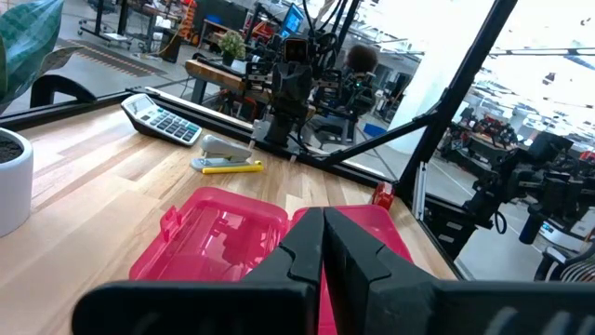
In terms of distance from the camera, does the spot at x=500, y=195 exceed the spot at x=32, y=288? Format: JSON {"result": true}
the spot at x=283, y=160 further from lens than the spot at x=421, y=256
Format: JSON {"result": true}
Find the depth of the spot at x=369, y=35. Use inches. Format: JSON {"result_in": 188.5}
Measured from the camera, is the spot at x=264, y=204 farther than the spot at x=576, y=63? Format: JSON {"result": false}
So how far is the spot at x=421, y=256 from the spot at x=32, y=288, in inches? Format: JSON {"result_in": 21.3}
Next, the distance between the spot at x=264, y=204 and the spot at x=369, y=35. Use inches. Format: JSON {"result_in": 196.2}
